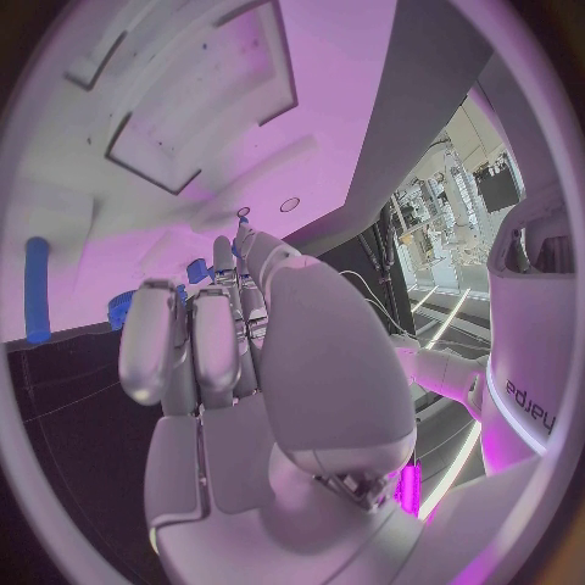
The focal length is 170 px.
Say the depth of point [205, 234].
14 cm
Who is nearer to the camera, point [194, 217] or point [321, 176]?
point [194, 217]
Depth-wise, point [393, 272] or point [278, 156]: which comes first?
point [278, 156]
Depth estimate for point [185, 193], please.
9 cm
